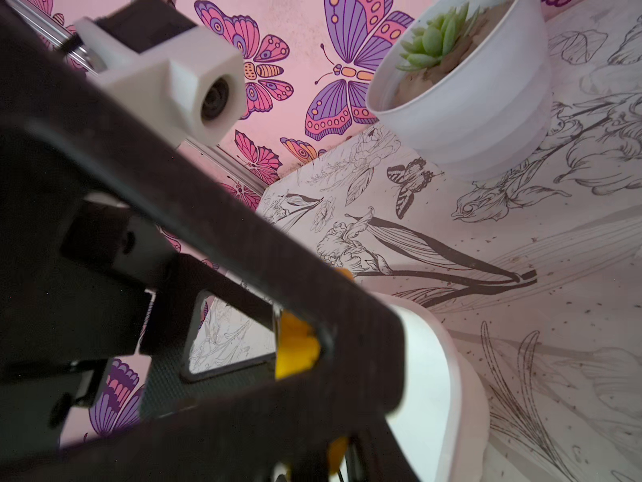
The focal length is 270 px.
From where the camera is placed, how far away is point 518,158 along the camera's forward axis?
0.23m

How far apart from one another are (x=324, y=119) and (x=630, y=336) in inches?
20.67

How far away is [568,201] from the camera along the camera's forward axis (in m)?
0.20

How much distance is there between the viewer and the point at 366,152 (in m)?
0.45

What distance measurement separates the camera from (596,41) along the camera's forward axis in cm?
24.0

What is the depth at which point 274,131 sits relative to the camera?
2.123 ft

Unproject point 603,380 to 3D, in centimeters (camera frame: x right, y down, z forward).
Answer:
(14.8, 6.8, 14.8)

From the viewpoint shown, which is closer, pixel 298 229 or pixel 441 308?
pixel 441 308

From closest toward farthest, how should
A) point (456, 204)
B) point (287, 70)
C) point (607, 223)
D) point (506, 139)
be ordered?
point (607, 223)
point (506, 139)
point (456, 204)
point (287, 70)

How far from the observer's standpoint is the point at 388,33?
389 millimetres

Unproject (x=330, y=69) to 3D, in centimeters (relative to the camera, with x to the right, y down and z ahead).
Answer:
(1.5, -27.8, 46.7)

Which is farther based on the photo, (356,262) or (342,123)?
(342,123)

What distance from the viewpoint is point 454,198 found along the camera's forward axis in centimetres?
27.5

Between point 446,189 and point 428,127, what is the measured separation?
9.9 cm

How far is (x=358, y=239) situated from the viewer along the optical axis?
35.8 centimetres

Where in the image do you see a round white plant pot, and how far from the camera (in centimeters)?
[475, 107], 18.8 centimeters

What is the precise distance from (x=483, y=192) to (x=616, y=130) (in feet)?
0.29

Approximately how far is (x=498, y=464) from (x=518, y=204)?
171 millimetres
